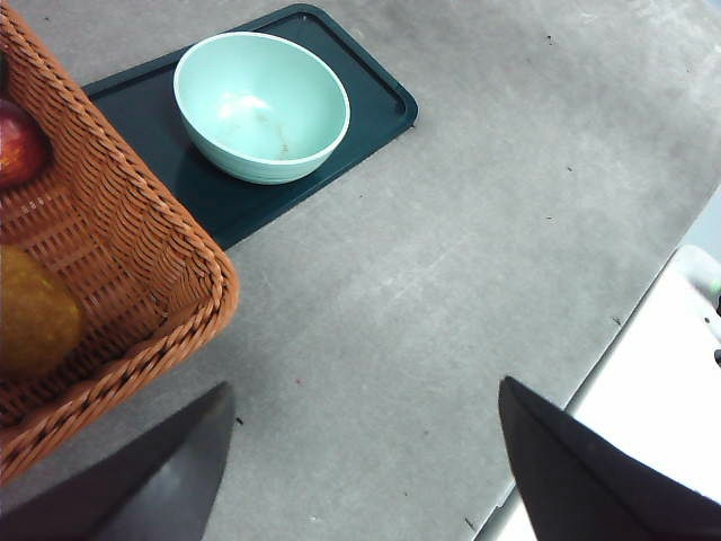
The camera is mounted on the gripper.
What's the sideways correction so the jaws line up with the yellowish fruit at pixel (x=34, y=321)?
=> 17cm left
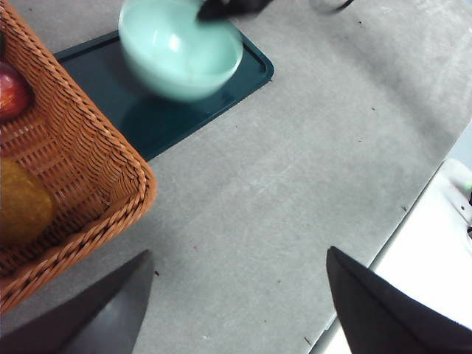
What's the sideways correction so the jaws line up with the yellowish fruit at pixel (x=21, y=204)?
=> 17cm left
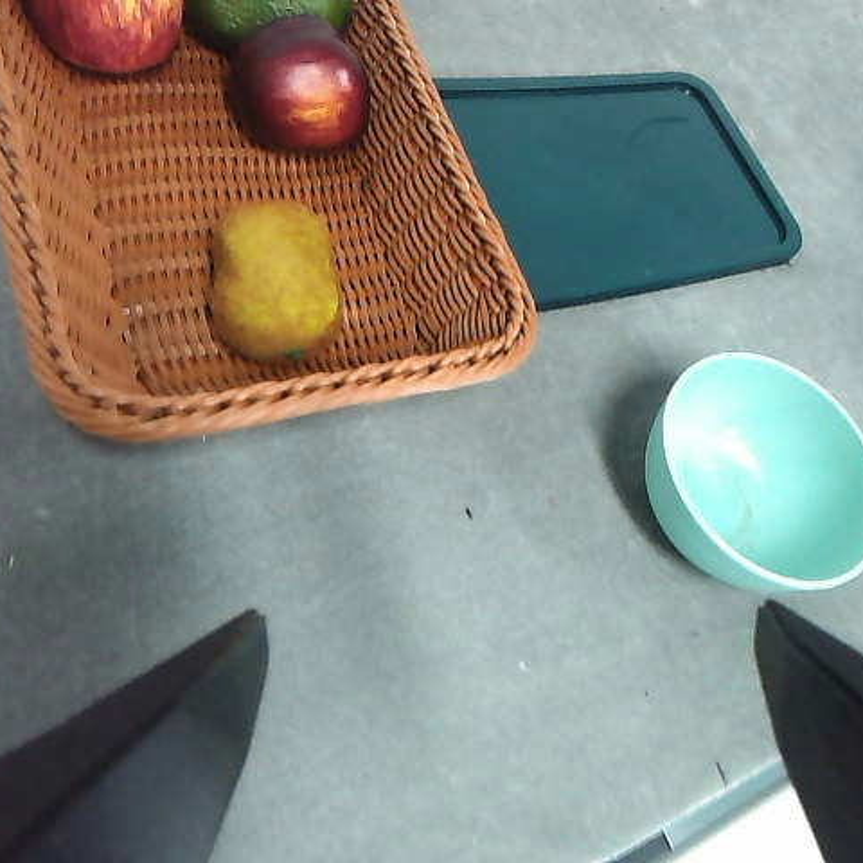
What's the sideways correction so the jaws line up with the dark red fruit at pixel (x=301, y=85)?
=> 10cm left
